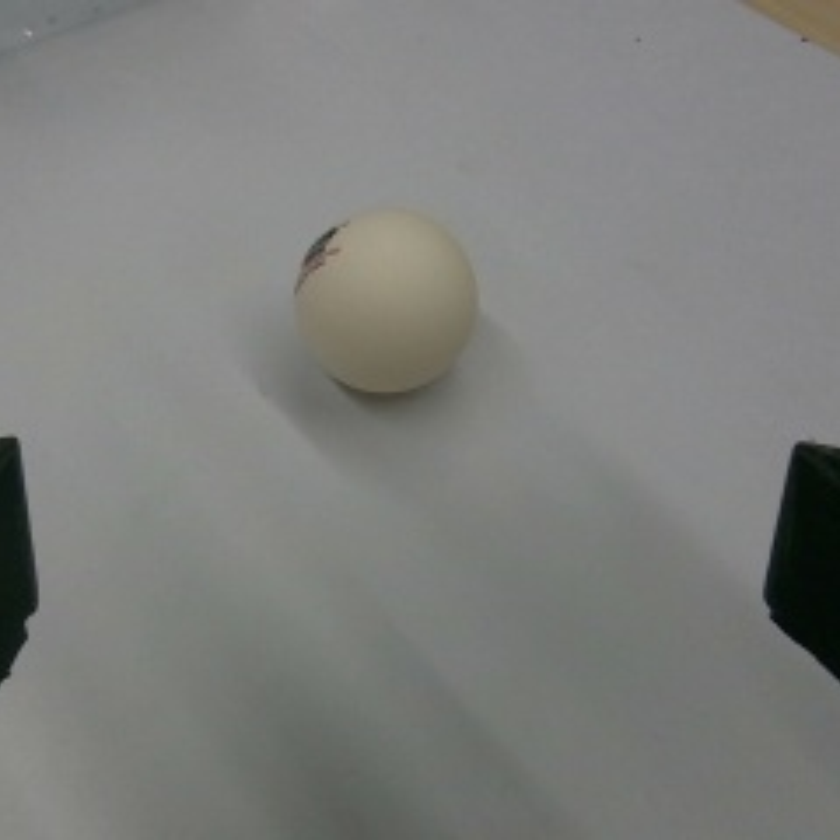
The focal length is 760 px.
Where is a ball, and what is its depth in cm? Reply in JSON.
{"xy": [386, 302], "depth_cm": 14.9}
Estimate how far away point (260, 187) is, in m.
0.21
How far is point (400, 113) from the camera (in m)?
0.23
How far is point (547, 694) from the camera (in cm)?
14.3
